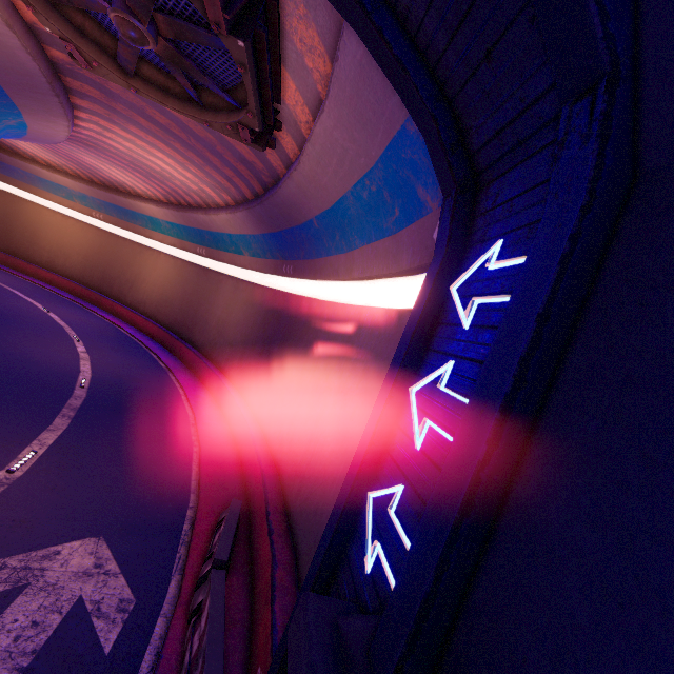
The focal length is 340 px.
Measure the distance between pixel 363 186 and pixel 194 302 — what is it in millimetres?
23782

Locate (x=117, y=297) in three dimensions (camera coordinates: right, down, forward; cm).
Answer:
(-2234, -402, 3428)

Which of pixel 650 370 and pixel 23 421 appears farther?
pixel 23 421

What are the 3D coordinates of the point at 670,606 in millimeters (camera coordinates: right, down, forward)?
(1373, 1109, 1389)

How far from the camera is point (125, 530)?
866 cm

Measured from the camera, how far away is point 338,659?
2807 millimetres

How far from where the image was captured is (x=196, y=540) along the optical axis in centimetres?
905

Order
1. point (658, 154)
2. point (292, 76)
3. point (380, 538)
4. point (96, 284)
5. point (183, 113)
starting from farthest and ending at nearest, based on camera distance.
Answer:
point (96, 284), point (183, 113), point (292, 76), point (380, 538), point (658, 154)

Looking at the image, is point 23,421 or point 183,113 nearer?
point 183,113

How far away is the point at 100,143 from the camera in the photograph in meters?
19.9

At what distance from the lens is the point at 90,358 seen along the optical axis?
64.5 ft

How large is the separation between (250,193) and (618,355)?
17880 mm

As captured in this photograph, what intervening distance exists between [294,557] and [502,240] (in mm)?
8105

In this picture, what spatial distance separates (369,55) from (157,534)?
1152 centimetres

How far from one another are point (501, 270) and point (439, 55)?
2713 mm

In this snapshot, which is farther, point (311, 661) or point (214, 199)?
point (214, 199)

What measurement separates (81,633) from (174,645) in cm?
163

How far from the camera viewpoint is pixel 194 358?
24922 mm

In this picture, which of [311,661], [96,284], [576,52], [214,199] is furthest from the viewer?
[96,284]

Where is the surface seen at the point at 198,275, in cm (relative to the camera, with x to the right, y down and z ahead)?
(-1192, -530, 2900)

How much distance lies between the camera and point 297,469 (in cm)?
1006

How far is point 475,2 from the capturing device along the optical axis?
3238 millimetres

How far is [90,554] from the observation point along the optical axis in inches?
300
